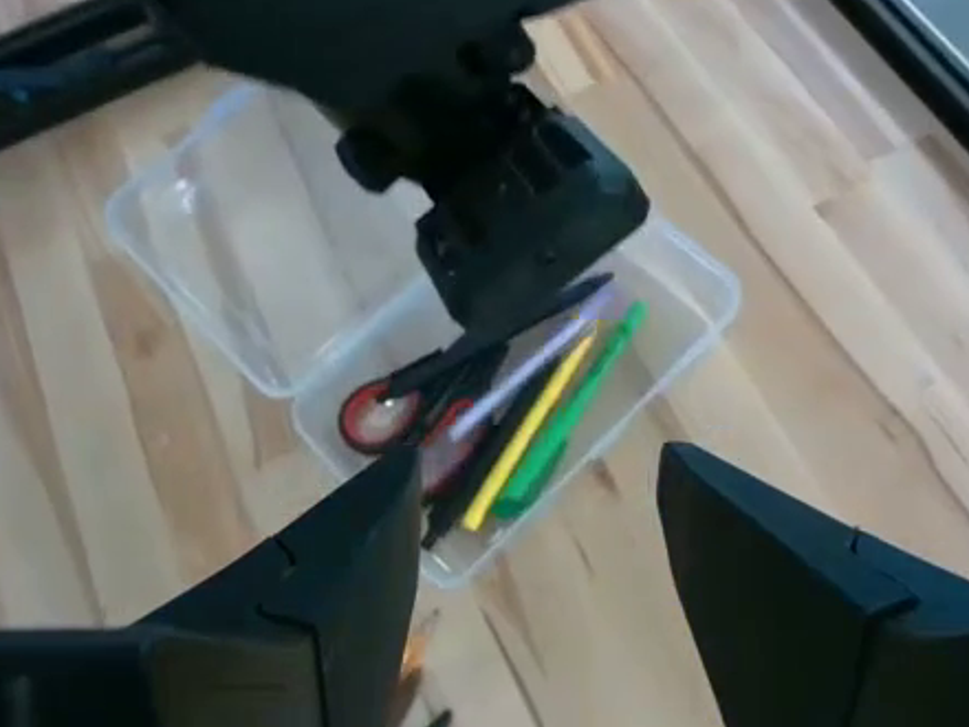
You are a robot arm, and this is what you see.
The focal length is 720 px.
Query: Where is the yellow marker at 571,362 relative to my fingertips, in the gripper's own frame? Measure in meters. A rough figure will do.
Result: 0.03m to the right, 0.08m down, 0.26m forward
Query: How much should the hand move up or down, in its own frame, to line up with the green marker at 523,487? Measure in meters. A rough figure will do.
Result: 0.13m down
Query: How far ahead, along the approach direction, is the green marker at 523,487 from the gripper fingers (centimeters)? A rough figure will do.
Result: 21cm
